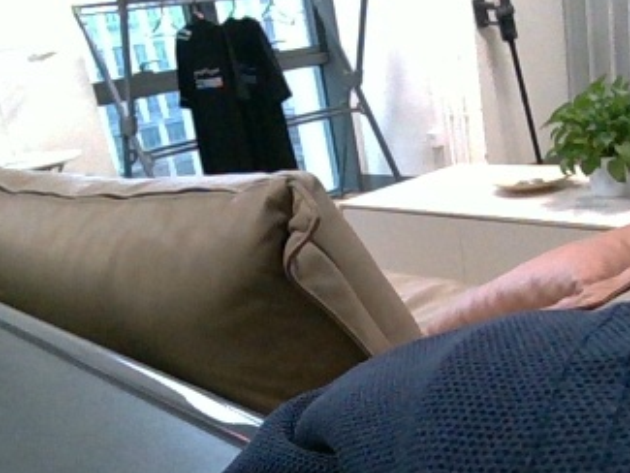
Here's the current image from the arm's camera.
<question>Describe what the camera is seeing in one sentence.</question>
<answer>A tan leather sofa with someone's bare arm and dark blue mesh fabric in the foreground, and black shirts hanging on a rack by a window next to a white surface with a potted plant.</answer>
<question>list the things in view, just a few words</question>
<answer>sofa, arm, blue fabric, hanging shirts, rack, window, potted plant</answer>
<question>Range to the tan sofa at (146, 264) (centimetres)? No need to be exact. Answer in a sentence.</question>
<answer>From where the picture was taken, the tan sofa at (146, 264) is about 70 cm away.</answer>
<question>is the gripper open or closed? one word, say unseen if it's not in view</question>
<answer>Unseen</answer>
